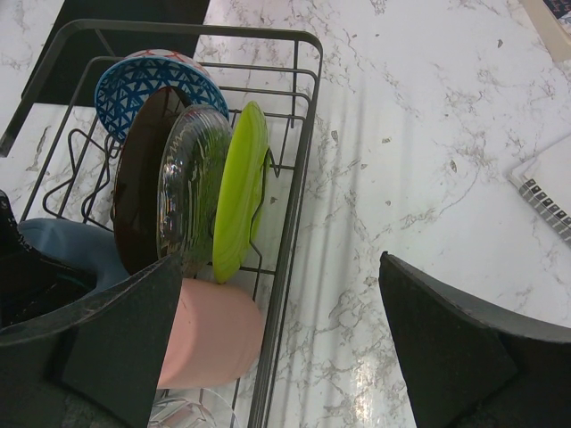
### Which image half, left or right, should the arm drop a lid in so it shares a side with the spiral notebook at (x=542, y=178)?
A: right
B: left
A: right

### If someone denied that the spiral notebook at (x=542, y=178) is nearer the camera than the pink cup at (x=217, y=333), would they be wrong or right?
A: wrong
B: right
B: right

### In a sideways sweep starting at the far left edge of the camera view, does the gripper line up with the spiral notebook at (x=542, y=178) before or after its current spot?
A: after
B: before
A: after

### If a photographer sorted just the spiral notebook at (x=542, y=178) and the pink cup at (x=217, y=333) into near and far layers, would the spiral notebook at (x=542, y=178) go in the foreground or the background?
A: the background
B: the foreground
A: the background

